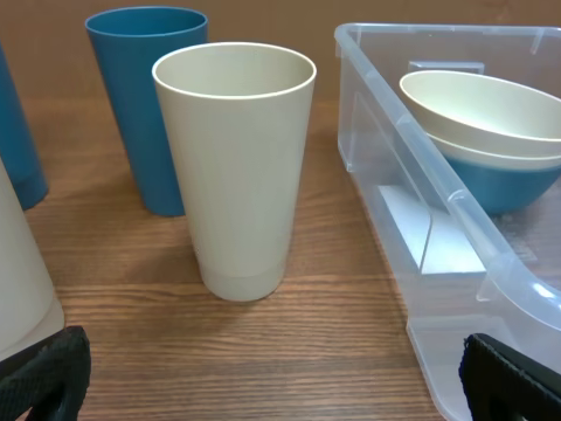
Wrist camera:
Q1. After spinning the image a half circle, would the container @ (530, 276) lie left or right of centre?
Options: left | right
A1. left

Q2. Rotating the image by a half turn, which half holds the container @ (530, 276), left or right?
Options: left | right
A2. left

